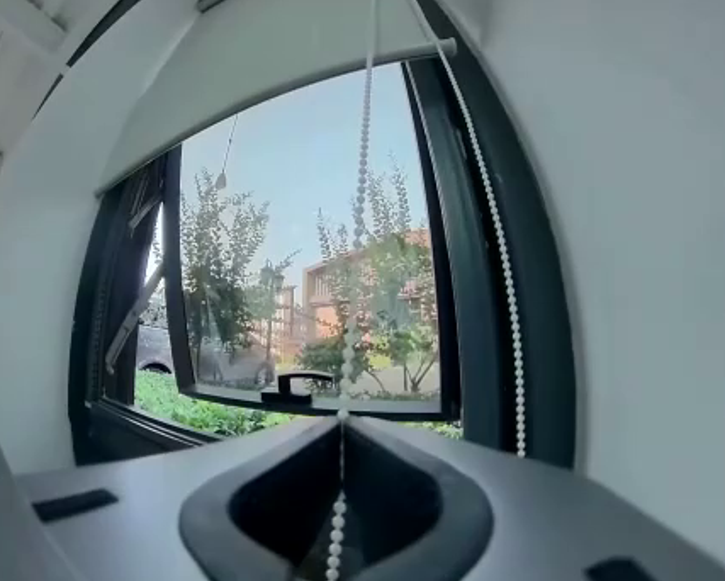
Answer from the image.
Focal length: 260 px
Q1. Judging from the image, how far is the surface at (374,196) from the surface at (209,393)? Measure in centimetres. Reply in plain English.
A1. ~59.5 centimetres

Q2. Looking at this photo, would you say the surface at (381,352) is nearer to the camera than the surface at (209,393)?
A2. yep

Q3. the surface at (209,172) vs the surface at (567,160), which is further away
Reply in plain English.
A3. It's the surface at (209,172).

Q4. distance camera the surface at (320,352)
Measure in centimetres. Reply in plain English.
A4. 48.9 centimetres, roughly.

